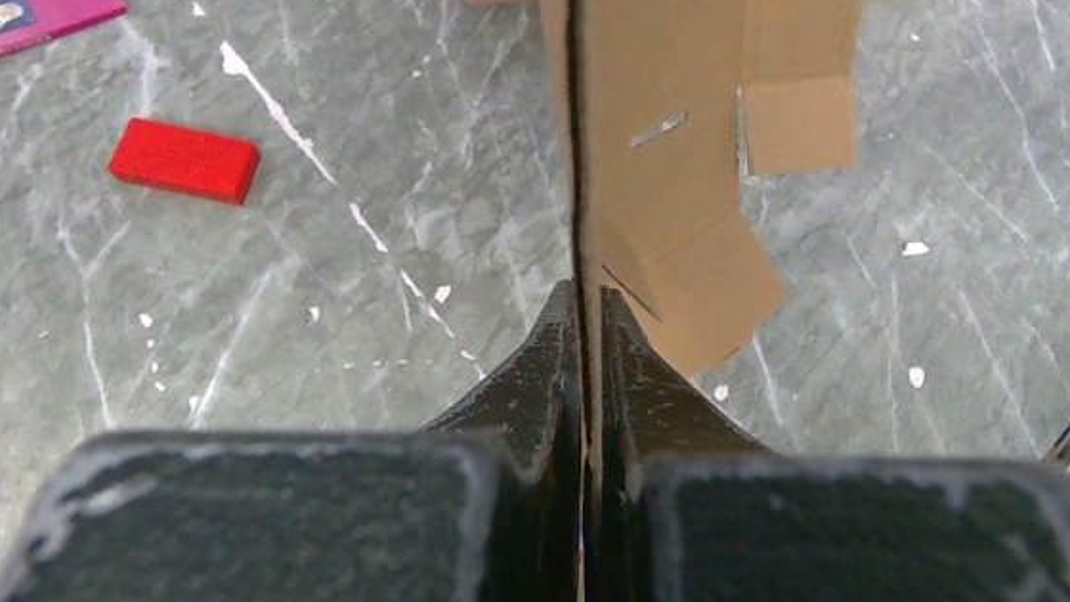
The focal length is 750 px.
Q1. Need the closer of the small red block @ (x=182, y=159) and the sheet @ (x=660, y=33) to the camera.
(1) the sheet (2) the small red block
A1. 1

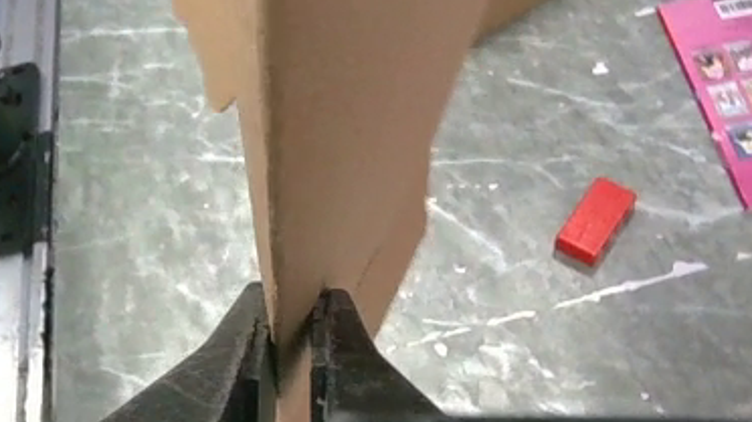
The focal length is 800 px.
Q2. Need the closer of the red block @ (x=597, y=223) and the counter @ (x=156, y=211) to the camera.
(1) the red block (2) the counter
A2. 1

